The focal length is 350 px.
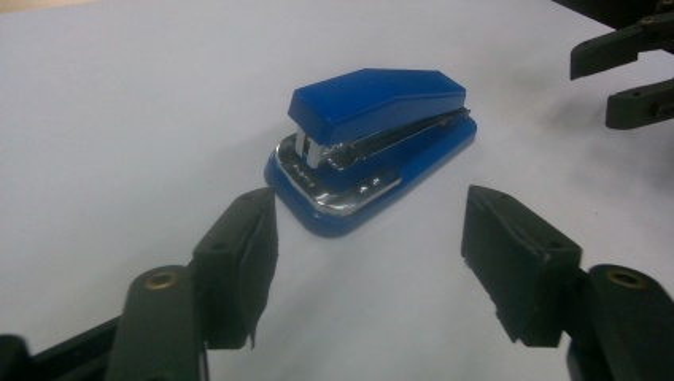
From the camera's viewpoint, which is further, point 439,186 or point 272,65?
point 272,65

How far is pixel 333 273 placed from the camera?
0.15m

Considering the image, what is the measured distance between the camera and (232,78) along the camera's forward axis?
0.23 metres

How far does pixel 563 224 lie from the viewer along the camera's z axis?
0.19 metres

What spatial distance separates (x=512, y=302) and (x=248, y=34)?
0.860ft

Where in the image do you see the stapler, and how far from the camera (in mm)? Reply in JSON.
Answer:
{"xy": [374, 146], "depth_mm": 169}

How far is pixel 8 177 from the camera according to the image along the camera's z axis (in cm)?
15.6

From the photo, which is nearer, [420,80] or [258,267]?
[258,267]

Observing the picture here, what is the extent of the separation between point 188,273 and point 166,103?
0.17 m

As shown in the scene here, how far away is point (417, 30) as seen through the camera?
0.32m

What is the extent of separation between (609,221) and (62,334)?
10.66 inches

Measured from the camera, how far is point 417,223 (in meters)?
0.18

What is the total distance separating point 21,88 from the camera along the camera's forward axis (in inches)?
7.52

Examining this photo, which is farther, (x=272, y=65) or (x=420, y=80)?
(x=272, y=65)

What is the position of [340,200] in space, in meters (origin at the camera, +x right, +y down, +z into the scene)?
(0.002, 0.005, 0.158)

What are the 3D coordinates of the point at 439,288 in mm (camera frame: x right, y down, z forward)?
(46, 44, 156)

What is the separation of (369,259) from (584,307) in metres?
0.10

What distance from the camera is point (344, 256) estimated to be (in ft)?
0.52
